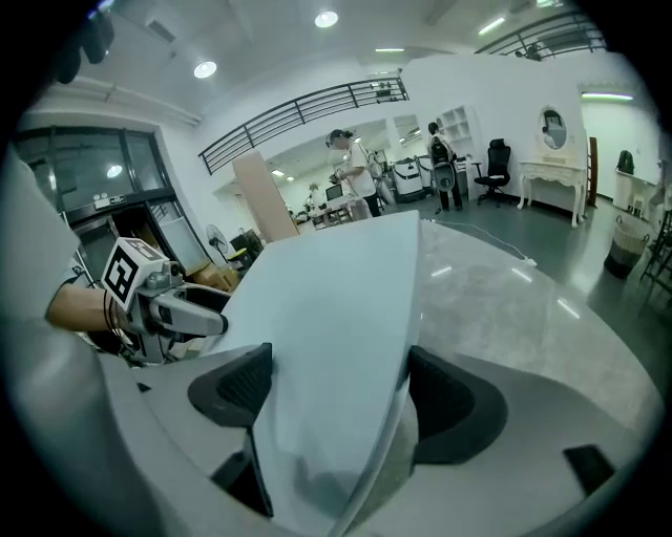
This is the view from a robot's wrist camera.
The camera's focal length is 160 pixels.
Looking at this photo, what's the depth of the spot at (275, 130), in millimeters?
Approximately 3148 millimeters.
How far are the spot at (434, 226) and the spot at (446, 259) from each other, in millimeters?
About 192 millimeters, straight-line.
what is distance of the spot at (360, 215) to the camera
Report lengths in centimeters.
Close to 172 centimeters.
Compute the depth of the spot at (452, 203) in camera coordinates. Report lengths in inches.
About 101 inches.
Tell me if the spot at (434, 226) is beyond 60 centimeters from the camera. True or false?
false
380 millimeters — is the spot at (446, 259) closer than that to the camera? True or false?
true
